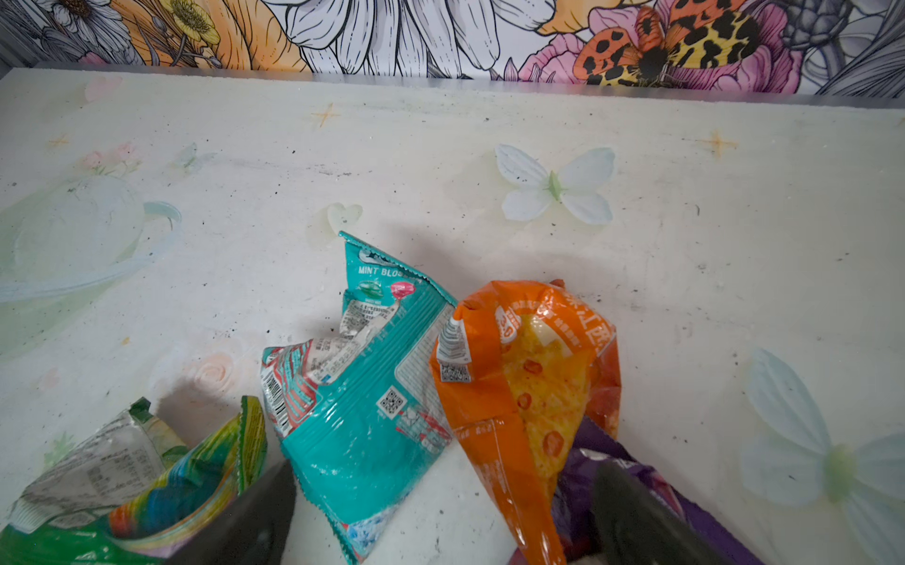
To guard the teal packet at column 350, row 393 against a sideways collision with the orange packet at column 526, row 356, on which side of the teal packet at column 350, row 393 should a bumper go, right or left?
(A) left (B) right
B
Suppose I flip the picture like a mirror. Where does the green packet at column 89, row 499 land relative to the orange packet at column 526, row 356: left or right?
(A) right (B) left
A
To crop the teal packet at column 350, row 393 out of this picture while leaving the green packet at column 89, row 499 in, which edge, left or right, should the crop come from?
(A) left (B) right
B
